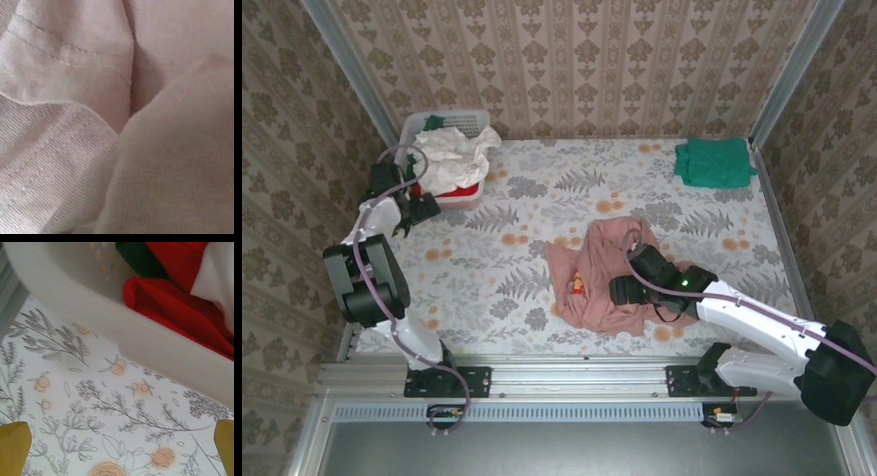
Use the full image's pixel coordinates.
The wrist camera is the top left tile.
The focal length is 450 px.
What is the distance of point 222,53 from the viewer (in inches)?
4.72

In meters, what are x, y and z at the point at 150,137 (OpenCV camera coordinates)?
(0.008, 0.005, 0.100)

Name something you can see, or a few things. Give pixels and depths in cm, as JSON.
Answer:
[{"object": "sleeve hem", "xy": [59, 40], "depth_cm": 14.7}]

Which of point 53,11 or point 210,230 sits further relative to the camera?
point 53,11

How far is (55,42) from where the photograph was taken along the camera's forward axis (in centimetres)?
14.6

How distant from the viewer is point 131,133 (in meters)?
0.102

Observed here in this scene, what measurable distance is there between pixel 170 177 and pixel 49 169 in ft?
0.188

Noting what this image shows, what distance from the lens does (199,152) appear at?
0.323ft

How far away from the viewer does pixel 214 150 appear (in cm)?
9.9

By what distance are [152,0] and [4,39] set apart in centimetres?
4.9

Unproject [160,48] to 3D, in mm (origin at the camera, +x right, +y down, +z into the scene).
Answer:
(14, -22, 144)

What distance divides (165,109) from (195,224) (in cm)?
2.7

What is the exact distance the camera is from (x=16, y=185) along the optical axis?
0.477 feet

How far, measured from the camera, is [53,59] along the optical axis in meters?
0.146

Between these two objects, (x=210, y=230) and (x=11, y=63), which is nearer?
(x=210, y=230)

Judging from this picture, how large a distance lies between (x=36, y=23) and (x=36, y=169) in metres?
0.046

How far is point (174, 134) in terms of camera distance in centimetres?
10.0
